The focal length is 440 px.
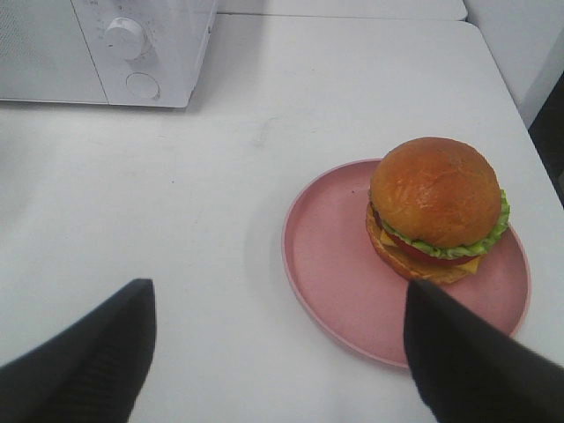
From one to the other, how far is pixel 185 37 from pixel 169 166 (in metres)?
0.144

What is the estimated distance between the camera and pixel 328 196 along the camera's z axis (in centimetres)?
44.2

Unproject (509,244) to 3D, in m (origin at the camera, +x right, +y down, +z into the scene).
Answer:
(0.202, 0.044, 0.394)

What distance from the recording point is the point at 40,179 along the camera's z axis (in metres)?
0.464

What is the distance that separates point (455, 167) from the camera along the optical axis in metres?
0.343

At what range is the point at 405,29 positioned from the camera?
670 mm

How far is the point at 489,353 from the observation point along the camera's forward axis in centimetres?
8.2

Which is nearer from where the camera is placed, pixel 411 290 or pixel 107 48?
pixel 411 290

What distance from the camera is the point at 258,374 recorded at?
1.109 feet

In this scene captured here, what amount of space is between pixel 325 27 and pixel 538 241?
42.4 centimetres

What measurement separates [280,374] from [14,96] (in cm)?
43.6

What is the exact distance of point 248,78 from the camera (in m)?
0.582

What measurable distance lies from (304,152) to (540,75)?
0.959ft

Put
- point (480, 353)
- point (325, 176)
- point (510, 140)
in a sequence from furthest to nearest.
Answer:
point (510, 140), point (325, 176), point (480, 353)

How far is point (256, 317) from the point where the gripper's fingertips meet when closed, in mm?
258

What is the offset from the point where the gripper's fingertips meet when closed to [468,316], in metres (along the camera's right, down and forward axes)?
(0.041, -0.005, -0.023)

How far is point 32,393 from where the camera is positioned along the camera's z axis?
0.214 ft

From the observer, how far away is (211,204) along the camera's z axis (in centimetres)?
44.5

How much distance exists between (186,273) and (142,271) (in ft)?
0.129

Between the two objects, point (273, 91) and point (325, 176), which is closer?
point (325, 176)

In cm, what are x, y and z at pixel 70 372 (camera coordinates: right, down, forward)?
(-3.4, 2.9, 7.2)

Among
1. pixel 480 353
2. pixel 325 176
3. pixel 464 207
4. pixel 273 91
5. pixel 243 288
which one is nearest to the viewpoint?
pixel 480 353

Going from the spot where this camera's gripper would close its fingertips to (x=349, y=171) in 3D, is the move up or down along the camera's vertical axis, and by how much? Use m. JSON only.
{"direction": "up", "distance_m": 0.055}

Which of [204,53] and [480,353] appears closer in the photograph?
[480,353]

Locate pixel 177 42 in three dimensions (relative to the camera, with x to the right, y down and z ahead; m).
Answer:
(-0.108, -0.157, 0.457)

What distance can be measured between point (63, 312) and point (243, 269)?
152mm

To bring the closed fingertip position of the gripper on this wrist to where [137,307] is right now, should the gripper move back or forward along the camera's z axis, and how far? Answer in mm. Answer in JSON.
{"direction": "back", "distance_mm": 19}
